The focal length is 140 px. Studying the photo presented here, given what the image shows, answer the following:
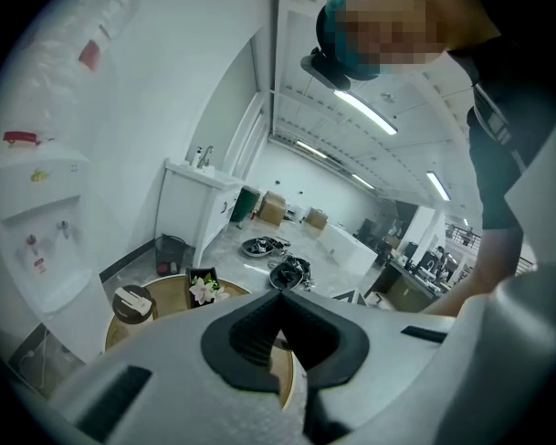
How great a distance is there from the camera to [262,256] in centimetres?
186.3

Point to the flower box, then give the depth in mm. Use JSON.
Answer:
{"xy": [203, 287], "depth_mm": 372}

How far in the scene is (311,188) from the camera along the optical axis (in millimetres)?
5285

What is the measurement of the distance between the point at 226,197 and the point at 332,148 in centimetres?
437.1

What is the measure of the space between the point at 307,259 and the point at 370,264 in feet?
5.512

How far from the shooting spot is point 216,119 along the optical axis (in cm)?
140.7

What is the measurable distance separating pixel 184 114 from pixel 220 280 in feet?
3.858

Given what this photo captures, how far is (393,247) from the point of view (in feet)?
13.526

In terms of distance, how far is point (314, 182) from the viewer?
5.230m

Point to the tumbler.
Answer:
[132,303]

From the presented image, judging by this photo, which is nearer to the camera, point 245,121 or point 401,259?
point 401,259

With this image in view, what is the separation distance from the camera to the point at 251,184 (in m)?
5.209

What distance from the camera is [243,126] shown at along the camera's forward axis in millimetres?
2341

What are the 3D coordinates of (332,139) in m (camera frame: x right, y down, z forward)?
(1.682, -2.555, 3.686)

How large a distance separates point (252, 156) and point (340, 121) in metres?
2.639

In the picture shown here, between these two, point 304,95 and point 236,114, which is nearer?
point 236,114

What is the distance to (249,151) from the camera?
349.3cm

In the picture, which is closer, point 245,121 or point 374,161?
point 245,121

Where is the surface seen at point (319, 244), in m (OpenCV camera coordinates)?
(1.144, 0.599, 3.636)
